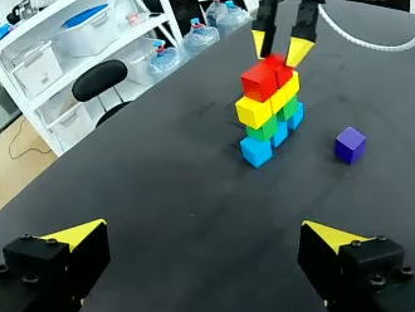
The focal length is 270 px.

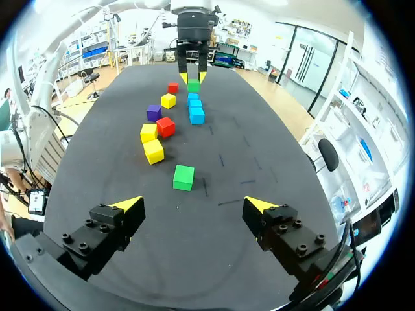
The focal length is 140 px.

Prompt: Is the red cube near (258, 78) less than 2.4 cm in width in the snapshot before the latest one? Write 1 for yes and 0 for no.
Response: 0

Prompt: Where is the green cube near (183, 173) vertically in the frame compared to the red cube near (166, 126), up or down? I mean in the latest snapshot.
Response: Down.

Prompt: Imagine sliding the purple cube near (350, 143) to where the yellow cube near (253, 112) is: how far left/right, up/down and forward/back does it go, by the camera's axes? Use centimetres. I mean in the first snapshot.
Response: Left: 12.5 cm, then up: 3.8 cm, then forward: 1.1 cm.

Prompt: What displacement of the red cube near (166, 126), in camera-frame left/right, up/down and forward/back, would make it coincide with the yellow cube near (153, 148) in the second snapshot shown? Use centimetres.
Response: Left: 1.3 cm, then down: 4.7 cm, then back: 4.3 cm.

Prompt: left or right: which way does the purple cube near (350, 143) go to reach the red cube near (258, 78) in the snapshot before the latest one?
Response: Left.

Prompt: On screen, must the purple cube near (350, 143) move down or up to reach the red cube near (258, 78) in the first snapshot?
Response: Up.

